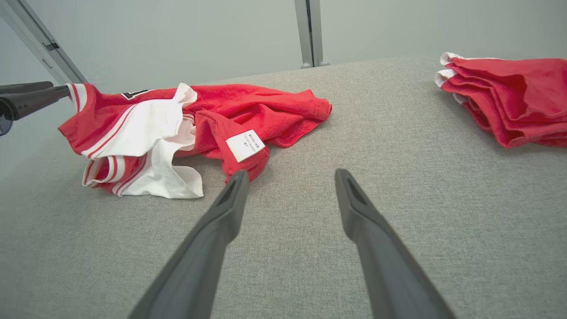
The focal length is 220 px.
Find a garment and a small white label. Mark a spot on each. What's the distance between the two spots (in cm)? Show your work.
Garment: at (510, 92), depth: about 21.2 cm
Small white label: at (245, 143), depth: about 22.3 cm
Gap in the image plane: about 27.8 cm
Depth gap = 22.3 - 21.2 = 1.1 cm
Distance = sqrt(gap in the image plane^2 + depth gap^2) = sqrt(27.8^2 + 1.1^2) = 27.8 cm
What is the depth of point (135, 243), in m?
0.235
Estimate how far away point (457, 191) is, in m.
0.202
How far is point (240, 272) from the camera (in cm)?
19.7
